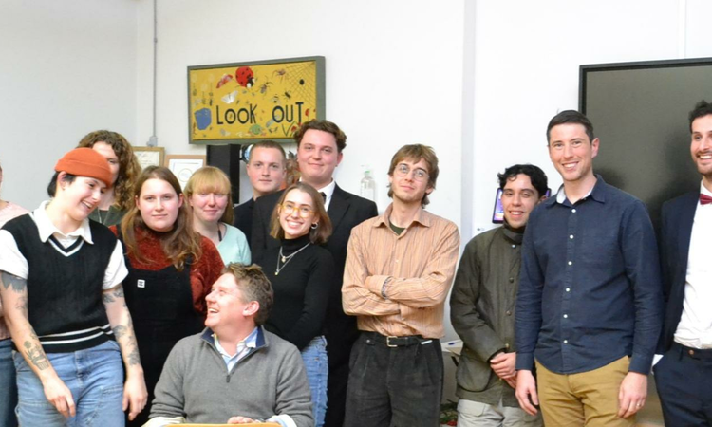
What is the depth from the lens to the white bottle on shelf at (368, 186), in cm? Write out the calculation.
Edges: (368, 168), (368, 199)
Actual size across the view ≈ 18.6 cm
Apparent size = 199 - 168 = 31 px
Focal length ≈ 740 px
Distance from the camera = focal length * actual size / apparent size = 740 * 18.6 / 31 = 444.0 cm
